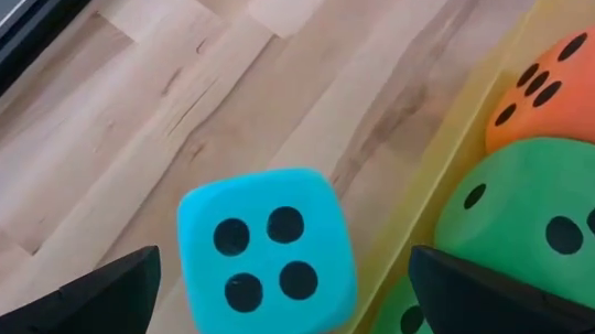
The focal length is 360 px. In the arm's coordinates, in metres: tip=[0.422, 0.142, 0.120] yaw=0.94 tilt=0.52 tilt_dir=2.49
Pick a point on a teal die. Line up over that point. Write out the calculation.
Teal die: at (269, 273)
Spot straight below the gripper: (276, 258)
Offset right in the image ≈ -0.004 m
Offset up in the image ≈ -0.007 m
Image right, in the arm's axes = (cos(yaw), sin(yaw)) = (cos(0.94), sin(0.94)) = (0.590, 0.808)
Image up, in the arm's axes = (-sin(yaw), cos(yaw)) = (-0.808, 0.590)
Move = offset right * image right + offset up * image up = -0.004 * (0.590, 0.808) + (-0.007) * (-0.808, 0.590) = (0.003, -0.007) m
Goal = tip + move = (0.422, 0.142) + (0.003, -0.007) = (0.425, 0.135) m
Distance to move = sqrt(0.003^2 + (-0.007)^2) = 0.008 m
Lined up already (within 0.02 m)? 0.008 < 0.02, so yes
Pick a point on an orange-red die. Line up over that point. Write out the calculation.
Orange-red die: at (551, 106)
Spot straight below the gripper: (276, 258)
Offset right in the image ≈ 0.153 m
Offset up in the image ≈ 0.082 m
Image right, in the arm's axes = (cos(yaw), sin(yaw)) = (cos(0.94), sin(0.94)) = (0.590, 0.808)
Image up, in the arm's axes = (-sin(yaw), cos(yaw)) = (-0.808, 0.590)
Move = offset right * image right + offset up * image up = 0.153 * (0.590, 0.808) + 0.082 * (-0.808, 0.590) = (0.024, 0.172) m
Goal = tip + move = (0.422, 0.142) + (0.024, 0.172) = (0.446, 0.314) m
Distance to move = sqrt(0.024^2 + 0.172^2) = 0.174 m
Lined up already (within 0.02 m)? 0.174 >= 0.02, so no
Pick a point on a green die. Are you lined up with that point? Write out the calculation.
Green die: at (521, 218)
Spot straight below the gripper: (276, 258)
Offset right in the image ≈ 0.116 m
Offset up in the image ≈ 0.018 m
Image right, in the arm's axes = (cos(yaw), sin(yaw)) = (cos(0.94), sin(0.94)) = (0.590, 0.808)
Image up, in the arm's axes = (-sin(yaw), cos(yaw)) = (-0.808, 0.590)
Move = offset right * image right + offset up * image up = 0.116 * (0.590, 0.808) + 0.018 * (-0.808, 0.590) = (0.054, 0.104) m
Goal = tip + move = (0.422, 0.142) + (0.054, 0.104) = (0.476, 0.246) m
Distance to move = sqrt(0.054^2 + 0.104^2) = 0.117 m
Lined up (within 0.02 m)? 0.117 >= 0.02, so no
